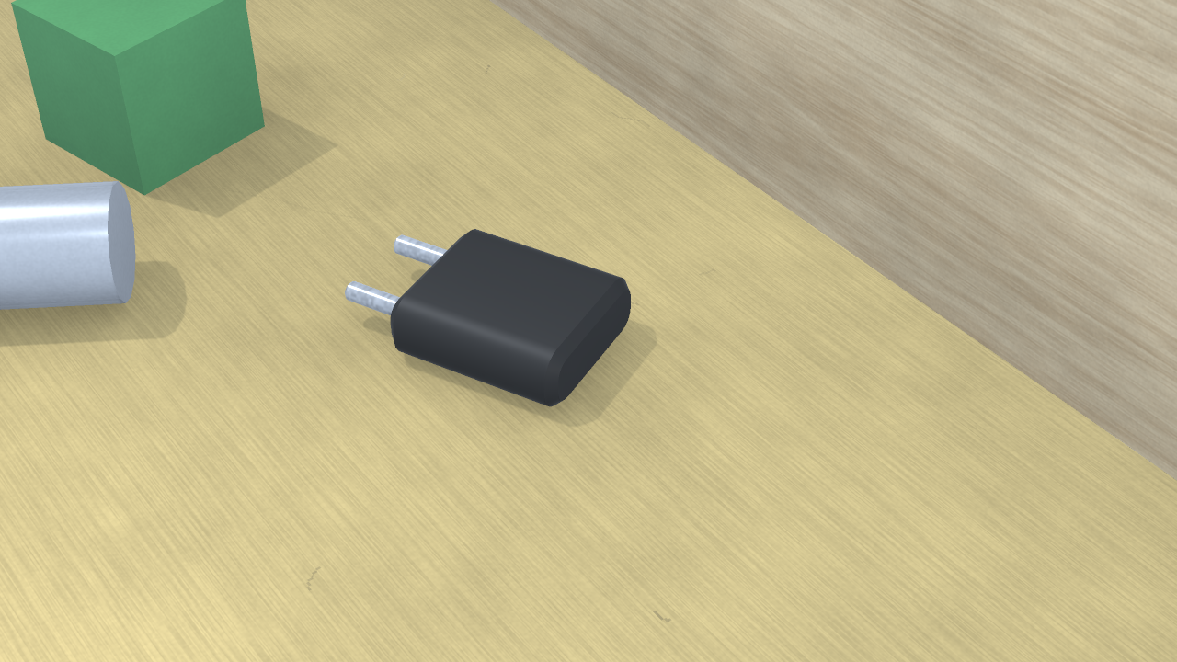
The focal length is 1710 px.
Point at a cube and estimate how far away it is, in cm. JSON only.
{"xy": [142, 82], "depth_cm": 39.9}
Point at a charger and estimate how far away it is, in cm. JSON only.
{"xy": [504, 313], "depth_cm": 35.6}
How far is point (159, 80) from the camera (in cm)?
40.3
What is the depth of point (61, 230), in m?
0.365
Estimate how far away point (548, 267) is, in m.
0.368
